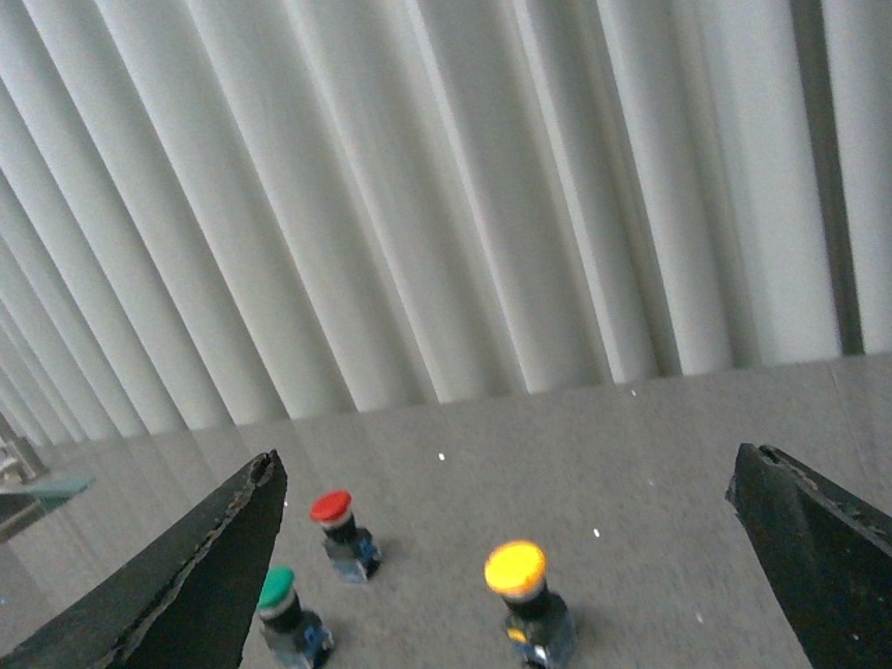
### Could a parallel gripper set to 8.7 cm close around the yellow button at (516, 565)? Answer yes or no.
Yes.

